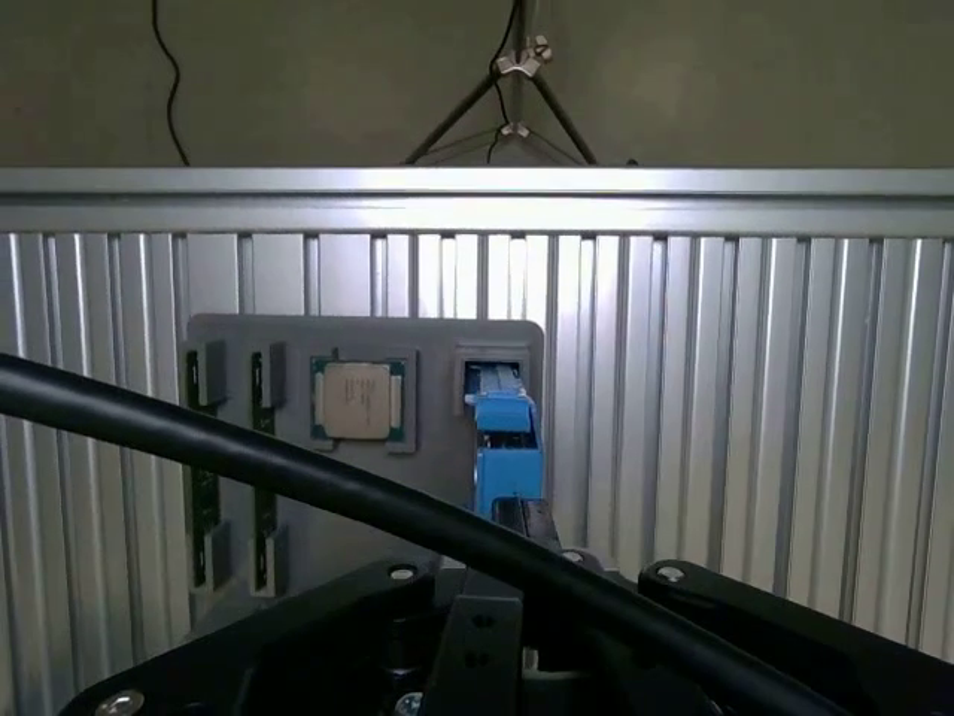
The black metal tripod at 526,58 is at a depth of 77 cm.
